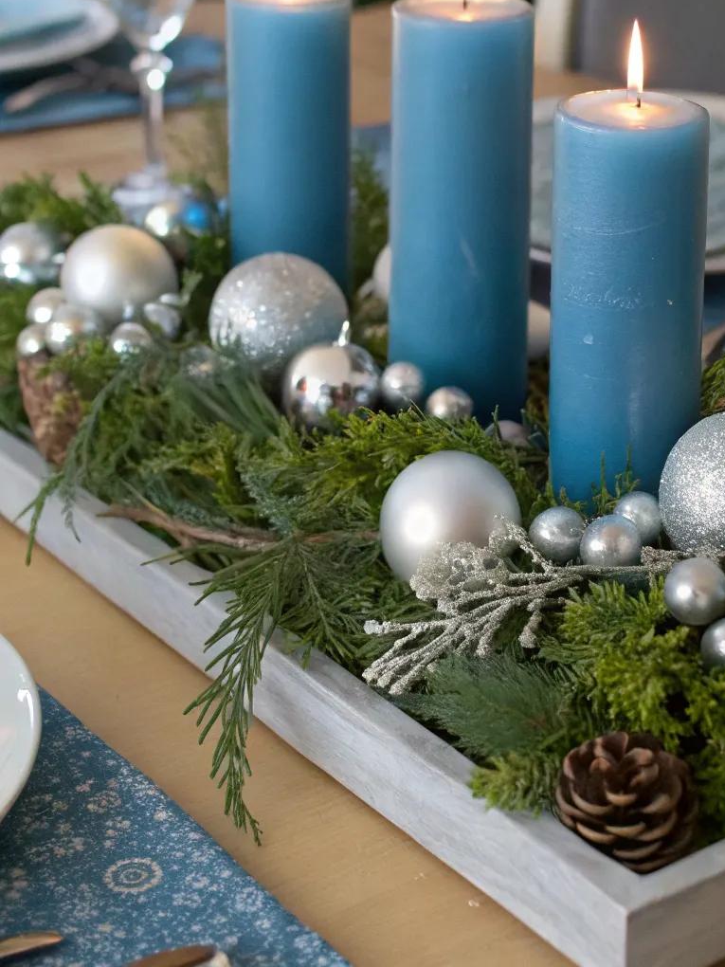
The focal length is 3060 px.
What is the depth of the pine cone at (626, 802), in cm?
122.7
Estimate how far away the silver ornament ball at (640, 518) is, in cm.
135.1
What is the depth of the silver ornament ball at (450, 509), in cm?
136.5
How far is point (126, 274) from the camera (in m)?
1.617
